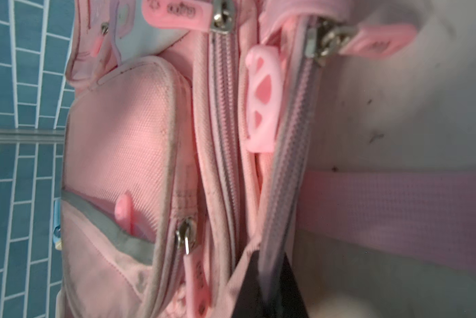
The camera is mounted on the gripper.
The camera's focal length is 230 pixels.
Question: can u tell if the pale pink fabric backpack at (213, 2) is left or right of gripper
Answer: Left

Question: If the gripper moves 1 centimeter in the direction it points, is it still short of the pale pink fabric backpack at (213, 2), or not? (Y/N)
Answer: Y

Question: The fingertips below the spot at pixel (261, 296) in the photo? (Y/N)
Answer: N

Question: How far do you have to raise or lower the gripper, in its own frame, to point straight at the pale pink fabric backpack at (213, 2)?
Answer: Up: 3.5 inches

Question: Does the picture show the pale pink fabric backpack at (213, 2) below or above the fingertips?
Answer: Above

